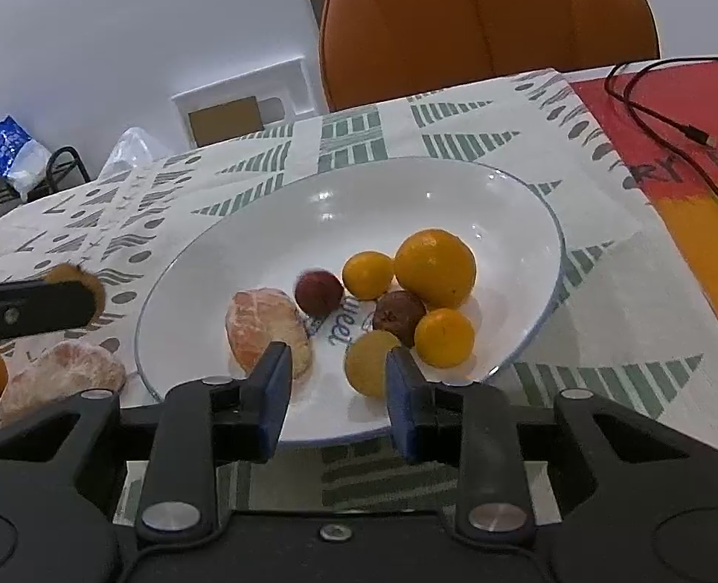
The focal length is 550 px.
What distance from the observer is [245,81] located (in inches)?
65.20

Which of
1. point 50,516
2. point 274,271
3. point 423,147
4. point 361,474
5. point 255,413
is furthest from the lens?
point 423,147

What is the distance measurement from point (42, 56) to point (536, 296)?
2015 millimetres

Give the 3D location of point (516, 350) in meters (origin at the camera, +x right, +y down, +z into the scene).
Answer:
(0.054, 0.021, 0.186)

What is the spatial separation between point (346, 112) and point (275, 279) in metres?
0.276

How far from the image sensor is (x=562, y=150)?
348 millimetres

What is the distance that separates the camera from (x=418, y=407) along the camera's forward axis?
0.331 ft

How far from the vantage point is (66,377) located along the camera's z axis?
281mm

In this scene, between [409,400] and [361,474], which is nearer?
[409,400]

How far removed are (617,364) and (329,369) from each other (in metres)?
0.127

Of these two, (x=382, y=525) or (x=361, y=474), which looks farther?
(x=361, y=474)

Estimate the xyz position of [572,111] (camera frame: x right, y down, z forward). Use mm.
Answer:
(158, -128, 371)

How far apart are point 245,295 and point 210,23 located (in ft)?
5.232

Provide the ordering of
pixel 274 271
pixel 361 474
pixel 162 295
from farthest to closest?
pixel 274 271, pixel 162 295, pixel 361 474

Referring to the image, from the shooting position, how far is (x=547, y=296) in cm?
20.4

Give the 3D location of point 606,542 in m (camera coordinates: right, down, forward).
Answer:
(0.027, 0.029, 0.053)

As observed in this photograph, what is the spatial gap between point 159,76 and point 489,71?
4.385 feet

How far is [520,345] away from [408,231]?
0.137 m

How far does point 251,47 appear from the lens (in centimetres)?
161.9

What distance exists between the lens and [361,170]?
1.082 ft

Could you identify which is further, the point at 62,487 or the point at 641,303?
the point at 641,303

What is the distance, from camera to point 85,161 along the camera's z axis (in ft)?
6.093

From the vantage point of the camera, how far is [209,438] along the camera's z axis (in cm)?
7.7
